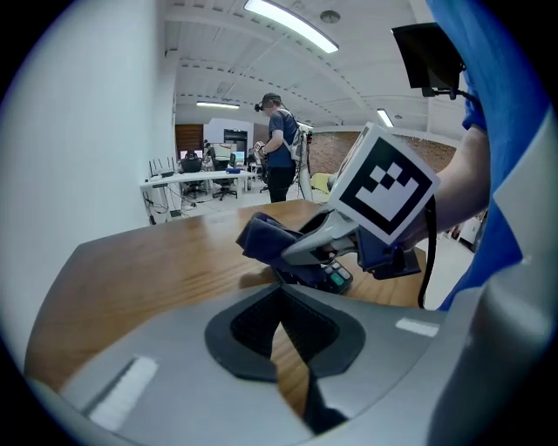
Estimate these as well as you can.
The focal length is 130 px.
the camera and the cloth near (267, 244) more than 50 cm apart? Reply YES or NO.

NO.

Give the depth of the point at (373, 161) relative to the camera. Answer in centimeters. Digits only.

7.5

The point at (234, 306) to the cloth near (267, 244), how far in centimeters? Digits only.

11.6

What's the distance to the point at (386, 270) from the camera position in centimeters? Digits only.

11.9

